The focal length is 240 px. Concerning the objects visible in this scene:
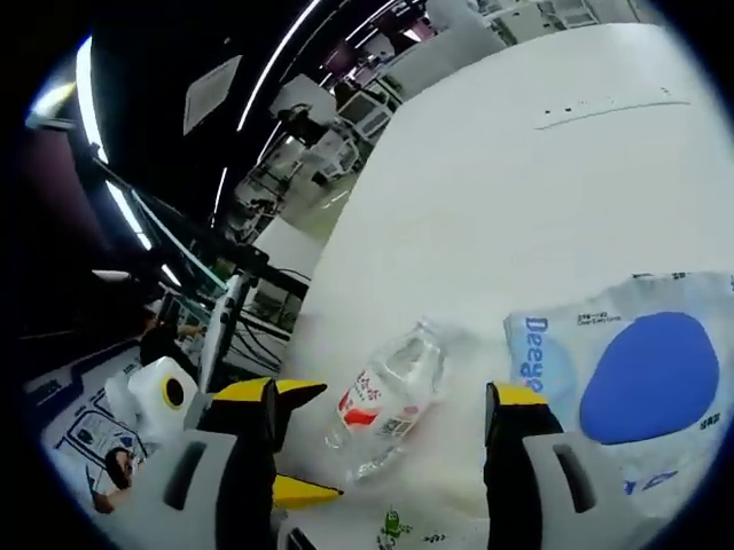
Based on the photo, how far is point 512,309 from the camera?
0.16 metres

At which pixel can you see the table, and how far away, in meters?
(516, 172), 0.218 meters

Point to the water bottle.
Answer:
(388, 401)

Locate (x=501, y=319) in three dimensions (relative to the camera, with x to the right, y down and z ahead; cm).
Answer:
(9.5, 3.2, 16.7)

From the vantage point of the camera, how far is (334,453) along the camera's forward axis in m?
0.21

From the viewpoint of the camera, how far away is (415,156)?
1.380ft

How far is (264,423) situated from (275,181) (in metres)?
5.54

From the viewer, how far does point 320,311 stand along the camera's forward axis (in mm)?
395

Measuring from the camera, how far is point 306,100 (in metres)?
3.87

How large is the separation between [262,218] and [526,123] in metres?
5.52

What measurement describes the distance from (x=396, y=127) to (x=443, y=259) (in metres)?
0.58

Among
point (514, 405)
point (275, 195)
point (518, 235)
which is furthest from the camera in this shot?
point (275, 195)

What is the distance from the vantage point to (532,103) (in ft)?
0.78

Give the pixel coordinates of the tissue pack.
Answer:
[637, 378]

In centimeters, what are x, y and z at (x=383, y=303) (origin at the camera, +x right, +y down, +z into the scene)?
(0.6, 3.0, 28.4)

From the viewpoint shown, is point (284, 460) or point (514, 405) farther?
point (284, 460)

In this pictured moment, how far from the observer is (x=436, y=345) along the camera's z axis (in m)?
0.16

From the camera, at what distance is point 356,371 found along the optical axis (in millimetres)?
260

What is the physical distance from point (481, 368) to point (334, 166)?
3.03 meters

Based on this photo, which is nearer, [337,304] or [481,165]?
[481,165]
